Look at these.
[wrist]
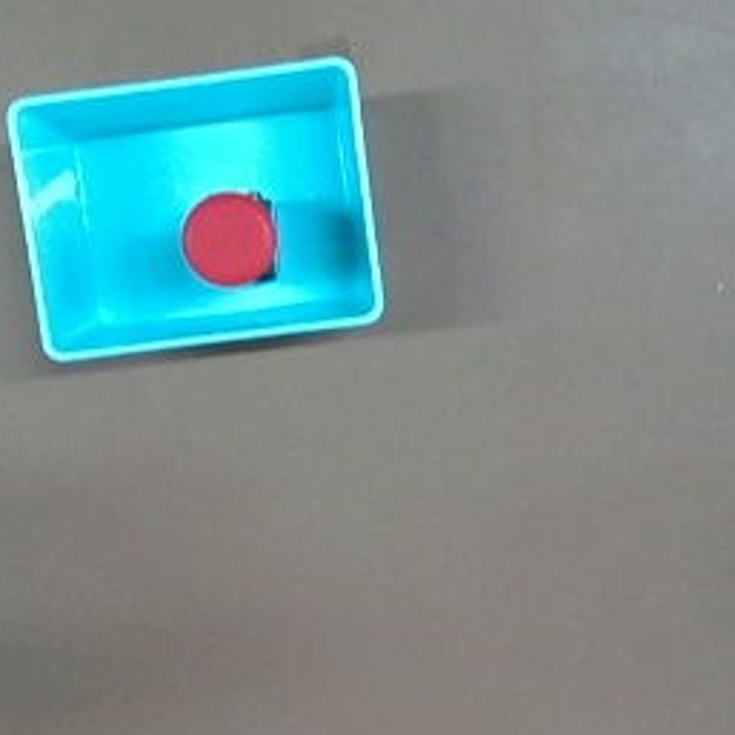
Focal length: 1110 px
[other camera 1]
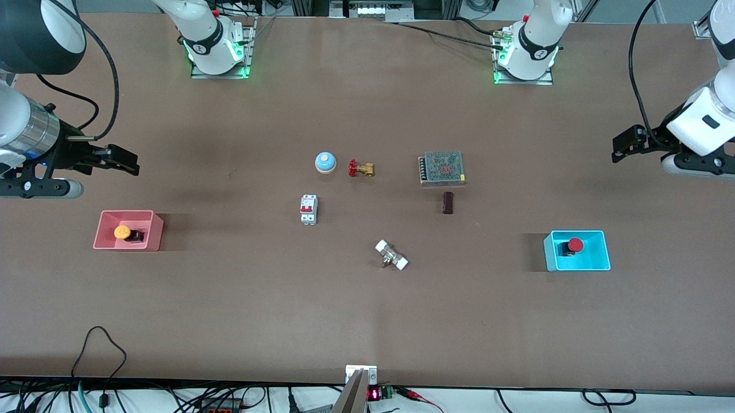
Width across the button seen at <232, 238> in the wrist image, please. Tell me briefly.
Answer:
3.8 centimetres wide.
